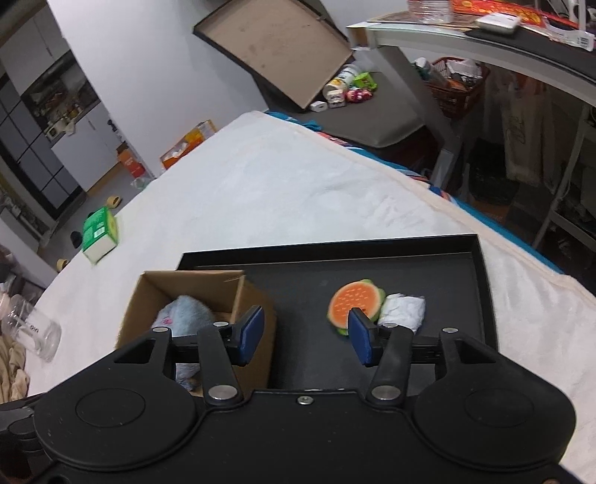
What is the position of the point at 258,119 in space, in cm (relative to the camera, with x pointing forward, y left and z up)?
(69.5, 12.6, 34.1)

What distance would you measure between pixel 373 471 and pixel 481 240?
0.338 m

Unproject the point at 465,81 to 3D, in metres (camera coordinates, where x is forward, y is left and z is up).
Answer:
(0.505, -0.391, 0.399)

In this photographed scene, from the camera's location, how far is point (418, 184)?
380 mm

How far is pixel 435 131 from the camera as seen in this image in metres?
0.557

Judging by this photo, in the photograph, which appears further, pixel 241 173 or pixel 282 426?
pixel 241 173

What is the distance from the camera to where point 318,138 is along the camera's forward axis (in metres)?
0.535

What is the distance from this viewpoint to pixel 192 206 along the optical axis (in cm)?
55.0

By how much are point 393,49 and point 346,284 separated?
359 mm

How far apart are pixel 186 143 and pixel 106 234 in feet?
3.193

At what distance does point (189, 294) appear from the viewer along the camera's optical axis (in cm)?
31.3

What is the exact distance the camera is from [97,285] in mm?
521

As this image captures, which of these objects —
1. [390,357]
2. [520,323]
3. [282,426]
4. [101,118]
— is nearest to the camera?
[282,426]

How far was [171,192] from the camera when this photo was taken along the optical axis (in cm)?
62.9

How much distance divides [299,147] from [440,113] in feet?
1.039

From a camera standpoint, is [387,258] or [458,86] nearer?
[387,258]

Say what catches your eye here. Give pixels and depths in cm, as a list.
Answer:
- low grey platform (372, 119): 60.1 cm

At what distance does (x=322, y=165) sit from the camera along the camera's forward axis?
0.480 meters
